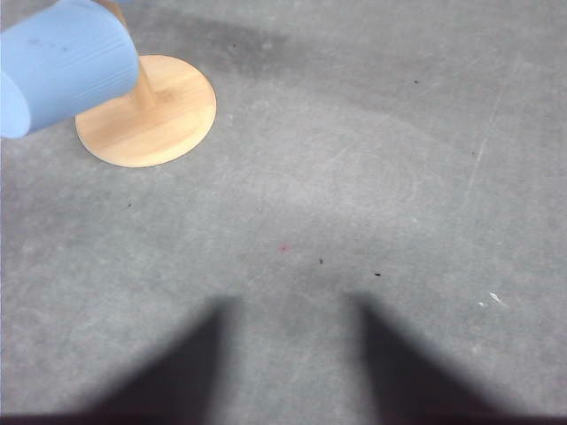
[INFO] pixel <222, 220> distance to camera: 39 cm
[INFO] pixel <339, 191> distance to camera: 41 cm
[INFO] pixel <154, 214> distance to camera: 39 cm
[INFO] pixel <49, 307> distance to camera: 35 cm
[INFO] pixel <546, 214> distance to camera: 40 cm
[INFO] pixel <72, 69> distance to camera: 28 cm
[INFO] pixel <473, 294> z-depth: 36 cm
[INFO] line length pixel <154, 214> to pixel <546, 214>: 38 cm
